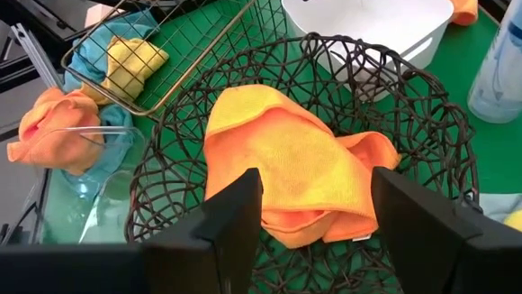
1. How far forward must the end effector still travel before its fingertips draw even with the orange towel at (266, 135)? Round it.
8 inches forward.
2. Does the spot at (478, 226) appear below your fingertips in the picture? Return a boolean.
True.
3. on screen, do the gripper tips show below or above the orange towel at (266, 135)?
Below.
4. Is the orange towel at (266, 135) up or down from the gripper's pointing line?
Down.
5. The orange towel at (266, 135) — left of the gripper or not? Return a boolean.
True
